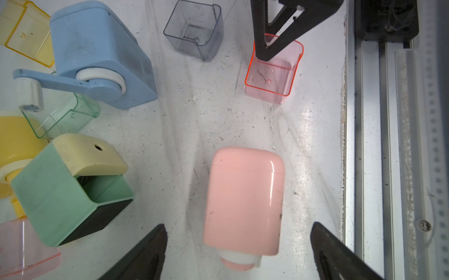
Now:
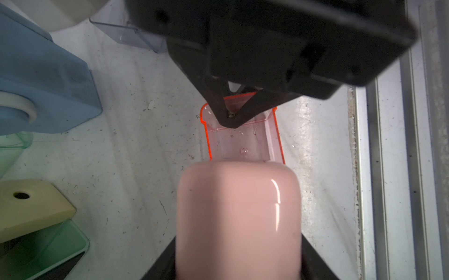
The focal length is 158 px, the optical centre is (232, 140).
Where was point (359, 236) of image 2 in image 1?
[343, 211]
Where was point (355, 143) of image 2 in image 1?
[344, 142]
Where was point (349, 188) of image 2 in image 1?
[337, 174]
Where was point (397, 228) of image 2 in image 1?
[371, 208]
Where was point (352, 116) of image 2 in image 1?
[343, 123]
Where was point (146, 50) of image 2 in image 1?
[195, 58]
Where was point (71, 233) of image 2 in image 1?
[122, 185]
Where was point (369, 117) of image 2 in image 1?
[355, 125]
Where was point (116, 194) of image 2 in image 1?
[160, 160]
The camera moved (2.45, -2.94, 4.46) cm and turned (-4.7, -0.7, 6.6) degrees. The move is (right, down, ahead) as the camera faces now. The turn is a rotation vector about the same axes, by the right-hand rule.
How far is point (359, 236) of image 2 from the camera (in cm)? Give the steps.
In image 1: (343, 211)
Lens distortion: small, but non-square pixels can throw off triangulation
Estimated depth: about 12.6 cm
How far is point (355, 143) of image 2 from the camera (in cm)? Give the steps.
In image 1: (344, 142)
Lens distortion: small
Corrected for the turn = (344, 142) rotated by (4.7, 0.7, -6.6) degrees = (346, 116)
Parallax in y = 116 - 143 = -27 px
Pixels from centre = 116 - 140 = -24 px
Depth = (focal length * move down - pixels from centre * move ahead) / parallax = (158 * (-2.94) - (-24) * 4.46) / (-27) = (-464.52 - (-107.04)) / (-27) = -357.48 / (-27) = 13.2 cm
